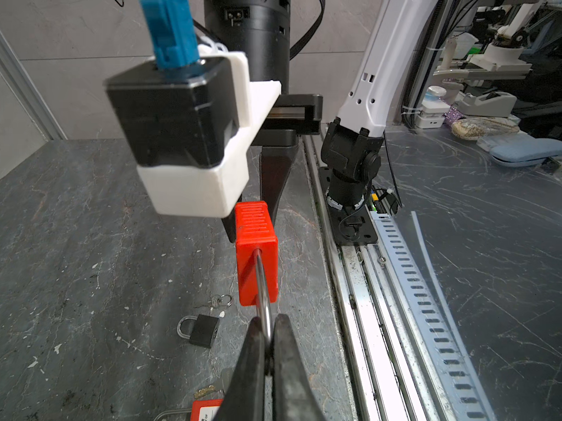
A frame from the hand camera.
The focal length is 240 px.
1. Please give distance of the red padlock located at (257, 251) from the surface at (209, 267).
About 284 mm.
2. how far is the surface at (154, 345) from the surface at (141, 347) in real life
Somewhere around 15 mm.
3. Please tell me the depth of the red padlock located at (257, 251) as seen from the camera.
112 mm.
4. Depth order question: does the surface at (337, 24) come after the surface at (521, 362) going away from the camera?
Yes.
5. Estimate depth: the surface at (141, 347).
Its depth is about 291 mm.
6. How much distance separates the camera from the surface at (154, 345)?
294 mm.
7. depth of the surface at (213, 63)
I'd estimate 69 mm.
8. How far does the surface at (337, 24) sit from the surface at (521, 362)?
It comes to 660 mm.
